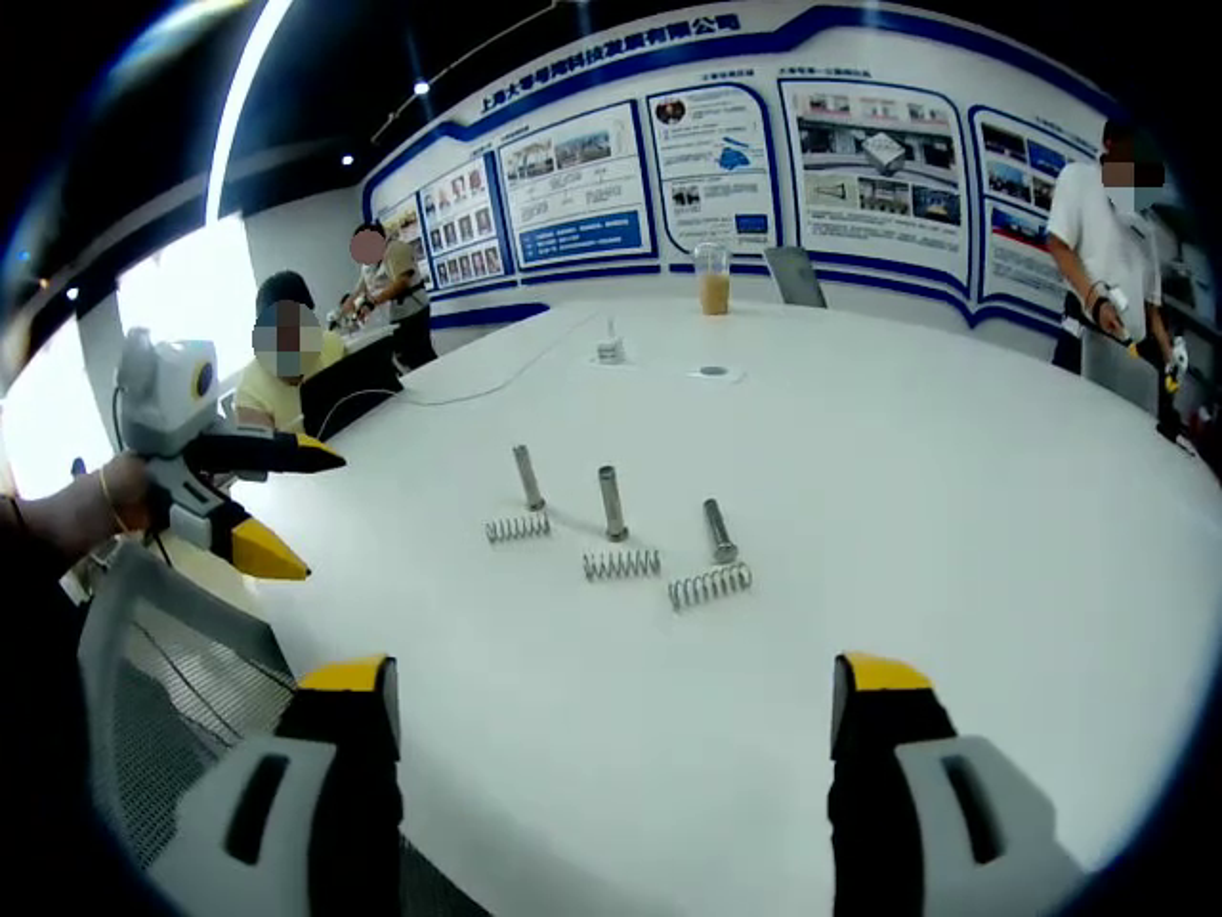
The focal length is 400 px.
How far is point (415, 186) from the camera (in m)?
2.749
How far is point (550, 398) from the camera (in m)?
0.548
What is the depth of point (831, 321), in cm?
78.4
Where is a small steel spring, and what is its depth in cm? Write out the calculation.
Pixel: (732, 577)
Opposite edges: (671, 596), (752, 572)
Size in the image = sqrt((752 - 671)**2 + (596 - 572)**2) = 84 px
Real size ~ 5.4 cm
Depth = focal length * real size / size in the image = 400 * 5.4 / 84 = 25.7 cm
